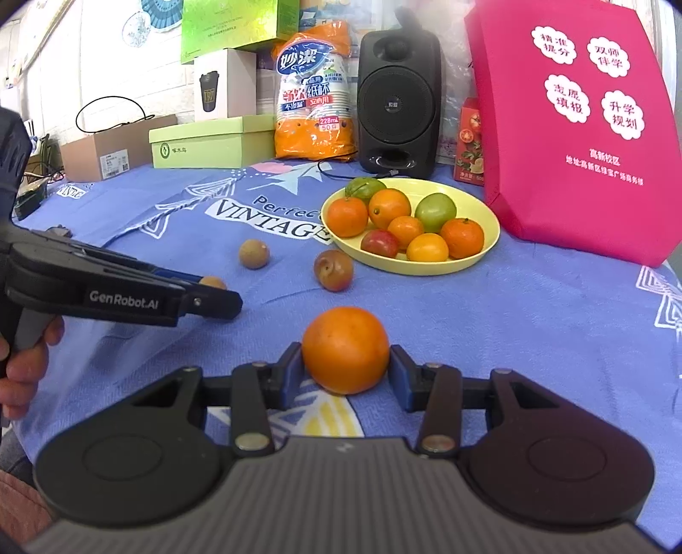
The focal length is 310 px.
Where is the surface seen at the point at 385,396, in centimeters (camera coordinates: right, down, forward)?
(2.1, 6.2, 15.0)

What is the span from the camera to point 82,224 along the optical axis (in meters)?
0.358

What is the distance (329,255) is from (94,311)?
0.168m

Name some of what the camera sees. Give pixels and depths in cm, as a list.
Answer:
- yellow plate (490, 213): 30.9 cm
- reddish-brown plum (333, 269): 22.8 cm

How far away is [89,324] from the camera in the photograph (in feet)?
0.614

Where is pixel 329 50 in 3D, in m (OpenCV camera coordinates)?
(-0.025, -0.391, 0.458)

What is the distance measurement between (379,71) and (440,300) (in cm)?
35.2

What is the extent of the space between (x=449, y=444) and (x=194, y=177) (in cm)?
55.0

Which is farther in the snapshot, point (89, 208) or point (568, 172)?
point (89, 208)

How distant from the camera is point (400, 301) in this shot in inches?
8.83

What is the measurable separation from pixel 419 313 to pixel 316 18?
59.5cm

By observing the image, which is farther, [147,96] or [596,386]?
[147,96]

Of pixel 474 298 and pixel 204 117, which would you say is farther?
pixel 204 117

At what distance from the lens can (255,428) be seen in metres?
0.061

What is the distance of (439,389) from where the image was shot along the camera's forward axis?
80 mm

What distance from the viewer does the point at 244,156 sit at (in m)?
0.501

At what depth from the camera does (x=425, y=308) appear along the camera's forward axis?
0.217 m

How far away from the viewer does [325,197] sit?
1.285 feet
